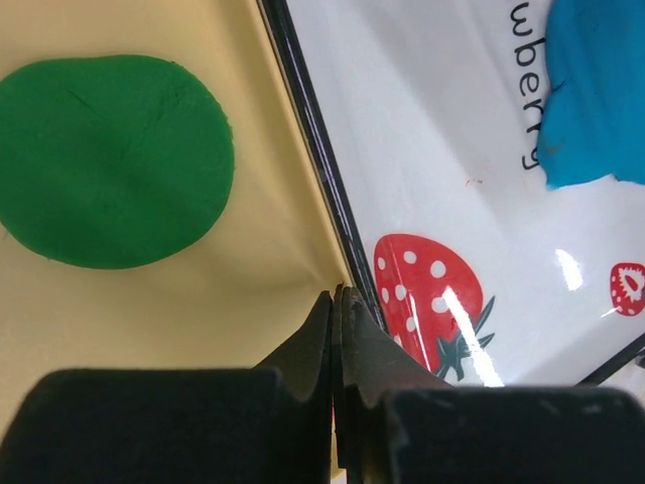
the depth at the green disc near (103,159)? 12.0 cm
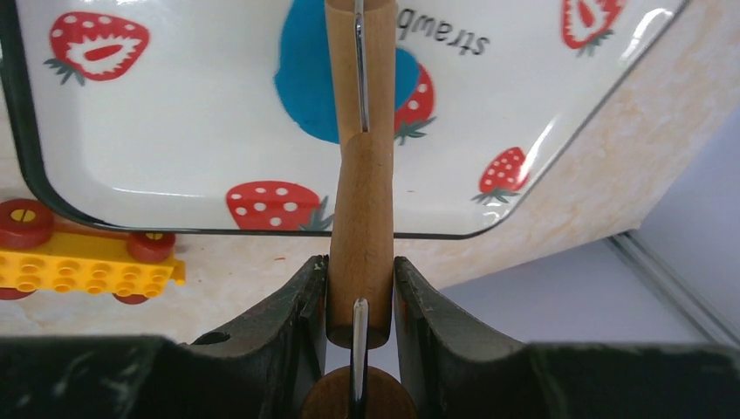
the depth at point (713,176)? 45.4 cm
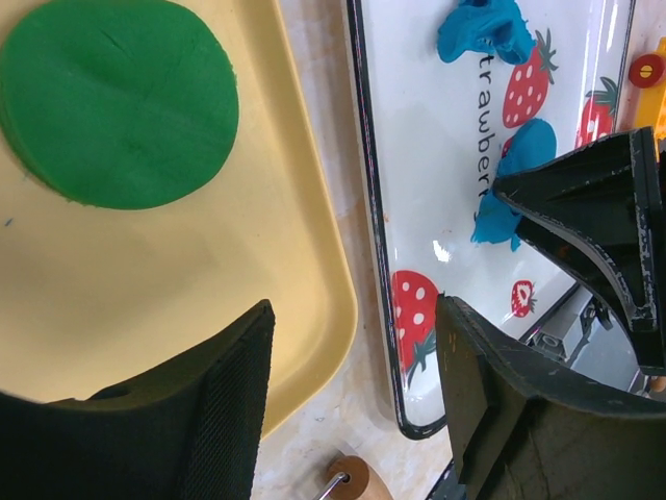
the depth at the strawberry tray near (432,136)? 22.4 cm
